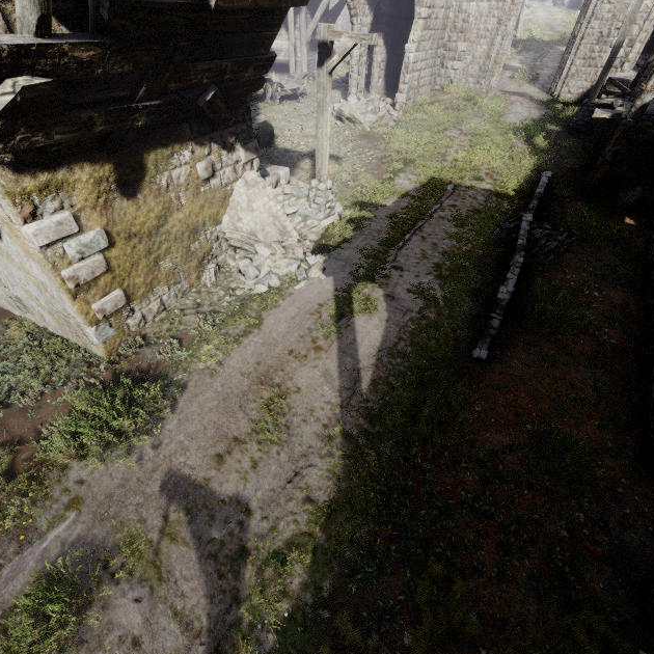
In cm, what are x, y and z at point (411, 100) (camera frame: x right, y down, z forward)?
(480, -1287, 1893)

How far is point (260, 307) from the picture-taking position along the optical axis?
795 centimetres

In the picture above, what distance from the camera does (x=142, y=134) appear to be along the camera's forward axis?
6238 millimetres

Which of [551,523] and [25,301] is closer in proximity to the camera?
[551,523]

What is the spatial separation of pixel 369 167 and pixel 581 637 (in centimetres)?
1425

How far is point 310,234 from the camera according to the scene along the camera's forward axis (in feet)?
32.7

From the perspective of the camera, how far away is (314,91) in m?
23.5

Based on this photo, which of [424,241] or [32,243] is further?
[424,241]

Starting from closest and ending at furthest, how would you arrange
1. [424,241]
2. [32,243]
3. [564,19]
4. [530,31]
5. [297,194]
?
[32,243]
[424,241]
[297,194]
[530,31]
[564,19]

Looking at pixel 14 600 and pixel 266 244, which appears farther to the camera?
pixel 266 244

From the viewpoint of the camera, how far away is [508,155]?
1358cm

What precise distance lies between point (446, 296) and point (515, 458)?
3910 millimetres

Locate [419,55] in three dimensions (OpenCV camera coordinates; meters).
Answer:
(4.92, -14.36, 17.67)

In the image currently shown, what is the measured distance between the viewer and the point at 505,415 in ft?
20.3

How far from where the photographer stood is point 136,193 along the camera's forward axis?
6.50m

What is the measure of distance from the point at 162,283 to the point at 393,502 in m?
6.70

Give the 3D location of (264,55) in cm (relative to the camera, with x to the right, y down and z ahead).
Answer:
(-135, -582, 715)

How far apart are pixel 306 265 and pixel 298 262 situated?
0.28 metres

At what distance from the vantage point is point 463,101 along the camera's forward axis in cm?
1949

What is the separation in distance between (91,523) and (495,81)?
27.0 metres

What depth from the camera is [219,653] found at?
3909 millimetres

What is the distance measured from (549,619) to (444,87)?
83.1ft

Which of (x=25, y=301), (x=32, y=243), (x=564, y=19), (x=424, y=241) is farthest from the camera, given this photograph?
(x=564, y=19)
